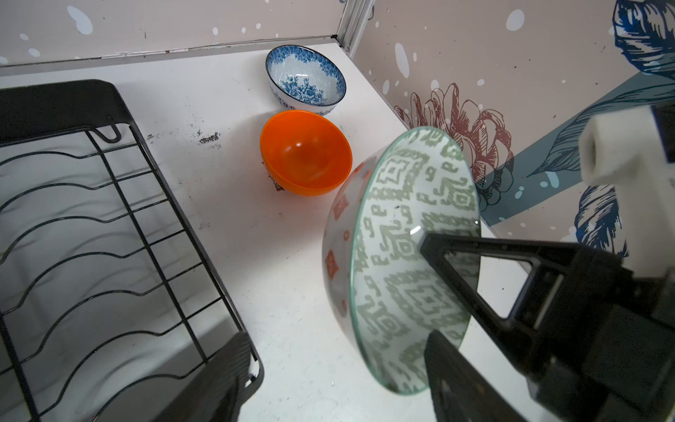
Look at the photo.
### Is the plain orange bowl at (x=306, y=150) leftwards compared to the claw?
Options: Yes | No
Yes

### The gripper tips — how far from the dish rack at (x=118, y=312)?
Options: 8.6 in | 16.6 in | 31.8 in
8.6 in

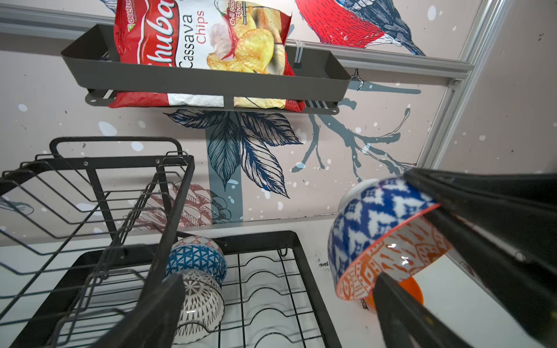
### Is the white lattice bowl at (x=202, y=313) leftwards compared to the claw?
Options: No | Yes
Yes

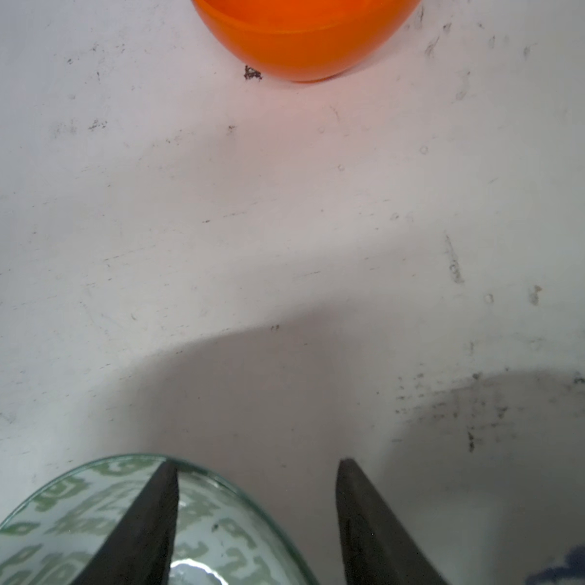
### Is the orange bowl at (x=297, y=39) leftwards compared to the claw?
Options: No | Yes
No

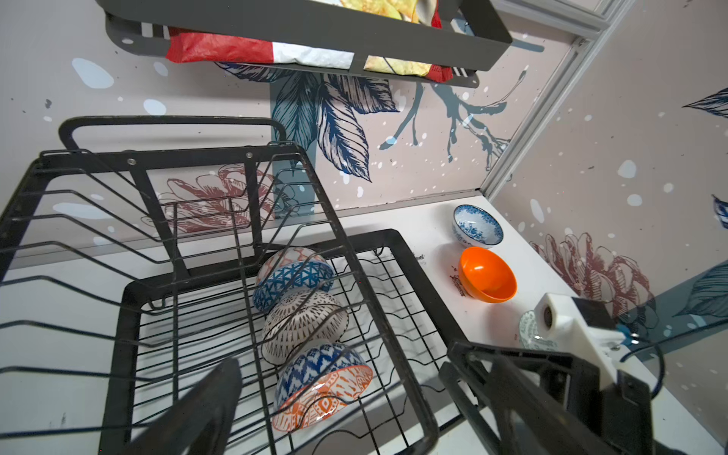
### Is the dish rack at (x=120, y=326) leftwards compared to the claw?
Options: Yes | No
Yes

